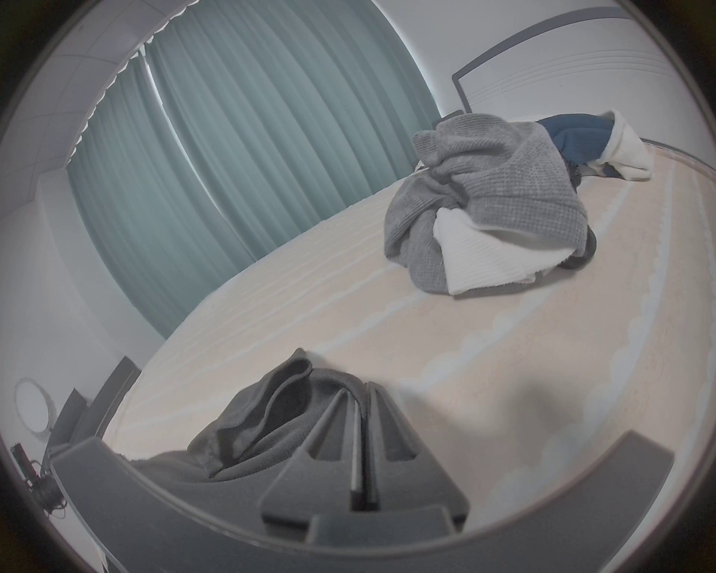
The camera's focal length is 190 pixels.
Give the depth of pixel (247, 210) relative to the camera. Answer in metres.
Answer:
about 1.178 metres
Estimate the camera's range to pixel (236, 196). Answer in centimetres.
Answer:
about 112.1 centimetres
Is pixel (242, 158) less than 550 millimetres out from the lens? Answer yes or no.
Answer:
no
